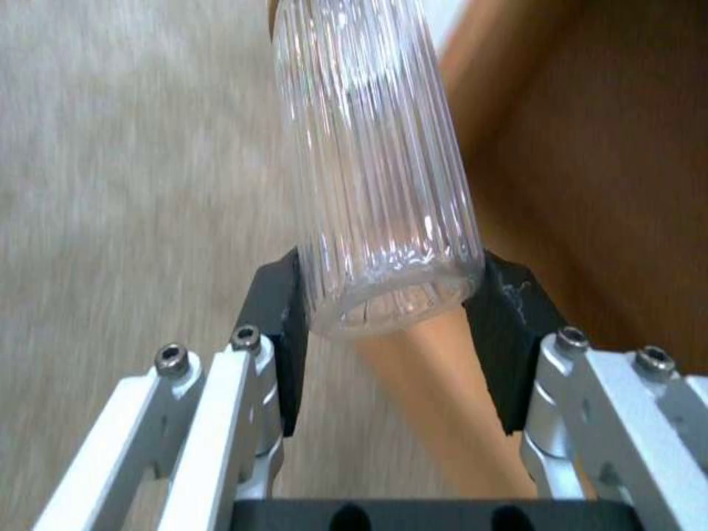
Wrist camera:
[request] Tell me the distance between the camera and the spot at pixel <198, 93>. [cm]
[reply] 41.8
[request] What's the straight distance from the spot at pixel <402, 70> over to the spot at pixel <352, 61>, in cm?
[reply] 1.4
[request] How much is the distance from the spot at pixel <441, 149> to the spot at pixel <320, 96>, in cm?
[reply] 3.7
